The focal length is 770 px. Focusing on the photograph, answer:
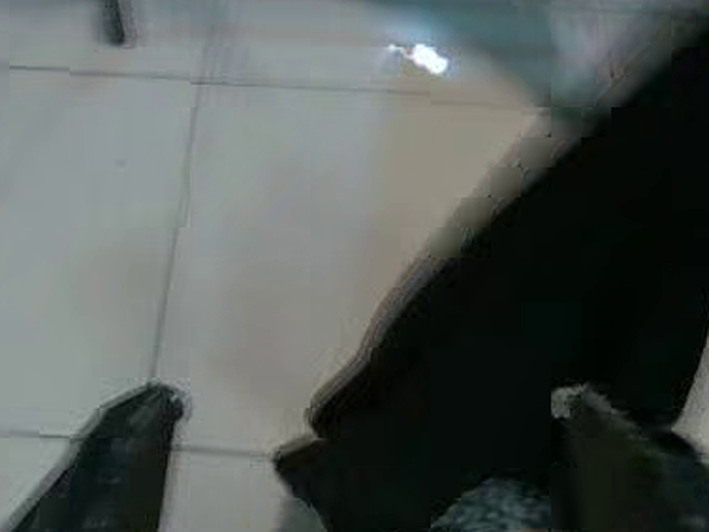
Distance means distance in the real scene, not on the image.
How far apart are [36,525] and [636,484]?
0.067 m

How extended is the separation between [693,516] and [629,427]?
16 mm

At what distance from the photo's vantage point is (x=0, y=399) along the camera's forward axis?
81.7 cm

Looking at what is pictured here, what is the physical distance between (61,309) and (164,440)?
2.770 feet

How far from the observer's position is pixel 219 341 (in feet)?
2.866

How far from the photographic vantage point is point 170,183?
976mm

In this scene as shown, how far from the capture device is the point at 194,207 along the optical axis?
37.77 inches

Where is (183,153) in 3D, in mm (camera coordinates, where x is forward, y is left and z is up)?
(1002, 226, 149)

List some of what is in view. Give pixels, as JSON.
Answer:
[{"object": "dangling cloth", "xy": [593, 299]}]

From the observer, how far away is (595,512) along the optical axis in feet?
0.328

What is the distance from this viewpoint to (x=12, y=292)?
0.880 m

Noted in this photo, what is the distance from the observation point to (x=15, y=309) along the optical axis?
870 millimetres

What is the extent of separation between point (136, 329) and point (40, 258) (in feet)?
0.512

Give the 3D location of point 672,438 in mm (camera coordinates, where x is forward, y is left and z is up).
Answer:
(91, -38, -21)

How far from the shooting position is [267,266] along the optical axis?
0.927m
